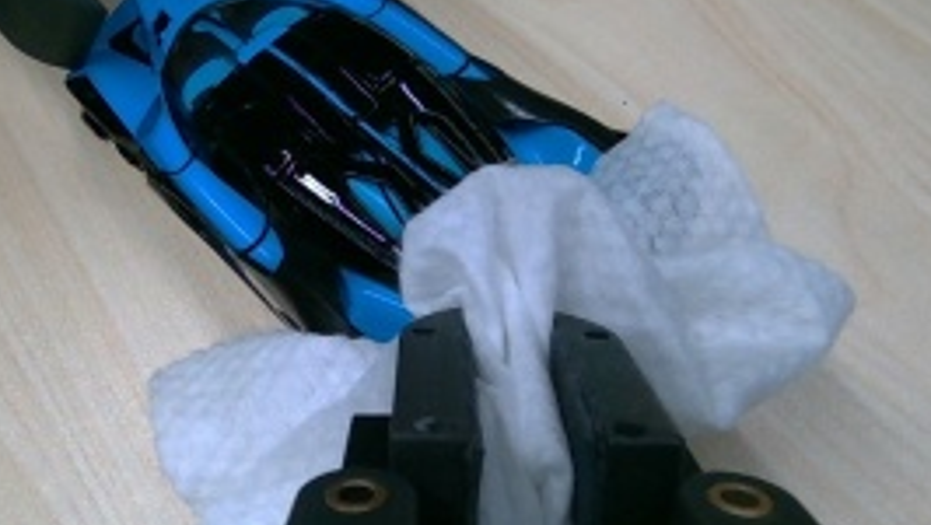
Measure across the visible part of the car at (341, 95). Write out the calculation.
Physical size ~ 6.4 cm
Opposite edges: (203, 233), (419, 18)
Size in pixels = sqrt((419 - 203)**2 + (233 - 18)**2) = 305 px
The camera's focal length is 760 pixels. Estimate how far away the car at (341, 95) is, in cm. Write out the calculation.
Depth = focal length * physical size / size in pixels = 760 * 6.4 / 305 = 15.9 cm
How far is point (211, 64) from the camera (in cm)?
15.6
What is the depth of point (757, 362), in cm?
10.0
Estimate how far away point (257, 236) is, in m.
0.145
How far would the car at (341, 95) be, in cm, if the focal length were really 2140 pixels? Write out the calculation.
Depth = focal length * physical size / size in pixels = 2140 * 6.4 / 305 = 44.9 cm
